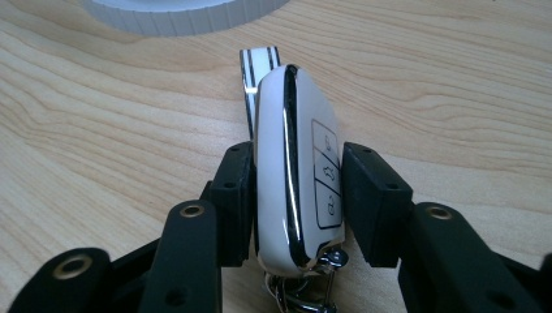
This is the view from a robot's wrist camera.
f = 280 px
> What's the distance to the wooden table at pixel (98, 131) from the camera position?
13.1 cm
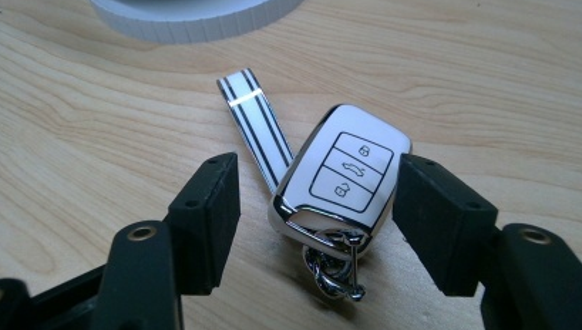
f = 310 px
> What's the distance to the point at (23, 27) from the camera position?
21.1 cm
